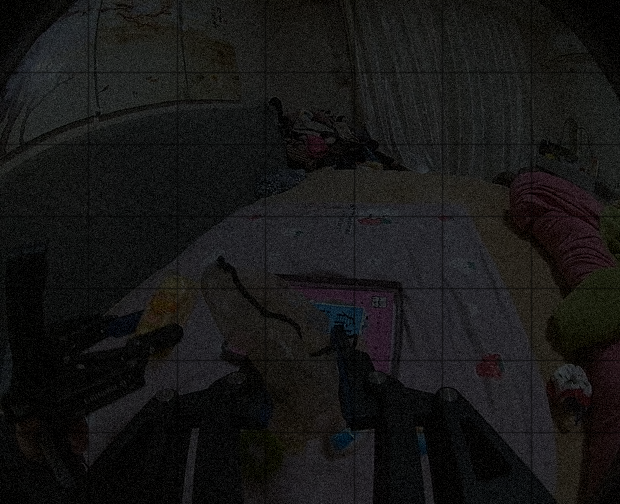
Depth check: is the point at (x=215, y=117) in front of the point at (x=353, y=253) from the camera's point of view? Nope.
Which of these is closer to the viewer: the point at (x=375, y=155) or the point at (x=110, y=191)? The point at (x=110, y=191).
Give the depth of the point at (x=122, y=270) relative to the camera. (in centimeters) 61.7 centimetres.
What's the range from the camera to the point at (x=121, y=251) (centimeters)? 61.5 centimetres.
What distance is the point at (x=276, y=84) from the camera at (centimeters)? 188.2 centimetres.
